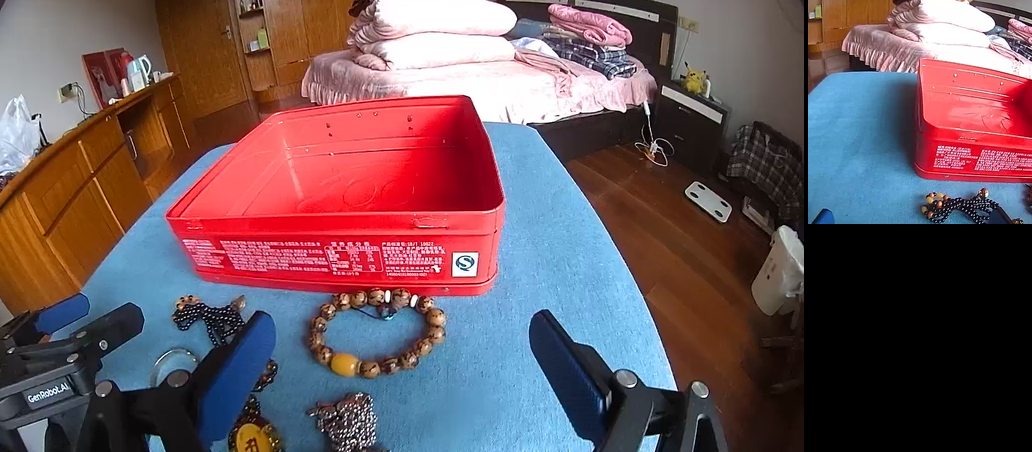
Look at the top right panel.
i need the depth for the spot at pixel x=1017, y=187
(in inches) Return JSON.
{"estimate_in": 7.7}
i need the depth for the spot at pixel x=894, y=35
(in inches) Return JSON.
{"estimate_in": 50.6}
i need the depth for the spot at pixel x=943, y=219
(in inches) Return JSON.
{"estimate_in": 5.8}
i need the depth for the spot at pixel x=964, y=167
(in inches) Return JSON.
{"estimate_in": 7.3}
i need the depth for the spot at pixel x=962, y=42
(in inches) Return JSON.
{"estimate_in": 48.2}
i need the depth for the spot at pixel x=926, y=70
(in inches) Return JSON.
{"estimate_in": 14.2}
